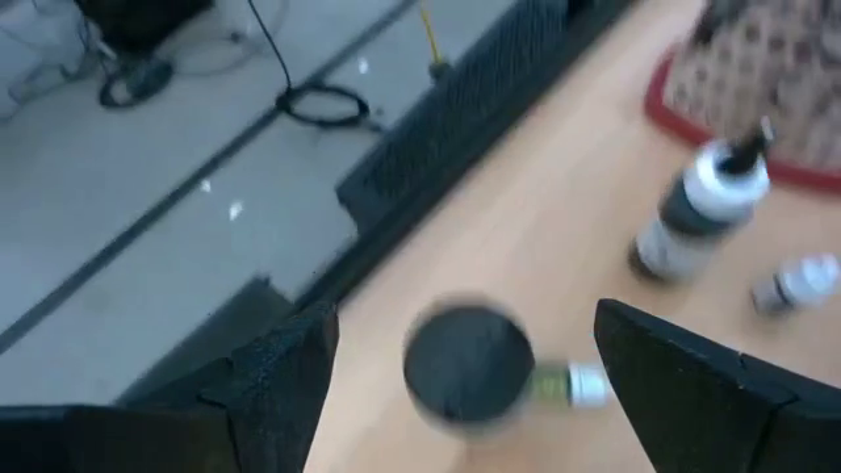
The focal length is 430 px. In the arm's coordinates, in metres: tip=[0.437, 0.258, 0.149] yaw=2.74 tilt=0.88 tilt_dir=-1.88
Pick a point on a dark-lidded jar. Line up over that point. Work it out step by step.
Dark-lidded jar: at (467, 365)
Where the gripper would land: (468, 354)
Error right in the picture ≈ -0.001 m
Error up in the picture ≈ -0.004 m
Picture right, in the arm's axes = (cos(yaw), sin(yaw)) = (cos(2.74), sin(2.74)) = (-0.920, 0.391)
Picture up, in the arm's axes = (-sin(yaw), cos(yaw)) = (-0.391, -0.920)
Move = error right * picture right + error up * picture up = -0.001 * (-0.920, 0.391) + (-0.004) * (-0.391, -0.920) = (0.002, 0.003) m
Target = tip + move = (0.437, 0.258) + (0.002, 0.003) = (0.439, 0.261) m
Length of the move = sqrt(0.002^2 + 0.003^2) = 0.004 m
Lined up to begin with (within 0.02 m)? 0.004 < 0.02, so yes
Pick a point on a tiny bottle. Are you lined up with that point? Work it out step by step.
Tiny bottle: at (578, 385)
Where the gripper would land: (468, 354)
Error right in the picture ≈ 0.055 m
Error up in the picture ≈ 0.006 m, ignoring height (the point only appears below the landing spot because of the viewpoint)
Picture right, in the arm's axes = (cos(yaw), sin(yaw)) = (cos(2.74), sin(2.74)) = (-0.920, 0.391)
Picture up, in the arm's axes = (-sin(yaw), cos(yaw)) = (-0.391, -0.920)
Move = error right * picture right + error up * picture up = 0.055 * (-0.920, 0.391) + 0.006 * (-0.391, -0.920) = (-0.053, 0.016) m
Target = tip + move = (0.437, 0.258) + (-0.053, 0.016) = (0.384, 0.274) m
Length of the move = sqrt((-0.053)^2 + 0.016^2) = 0.055 m
Lined up (within 0.02 m)? 0.055 >= 0.02, so no
